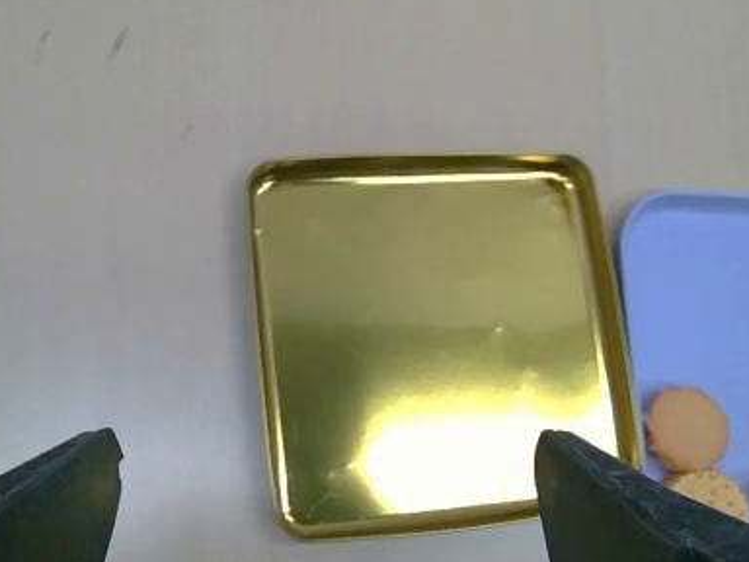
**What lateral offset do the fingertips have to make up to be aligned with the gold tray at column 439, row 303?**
4.6 centimeters to the right

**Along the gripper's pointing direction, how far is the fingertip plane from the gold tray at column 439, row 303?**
~17.0 centimeters

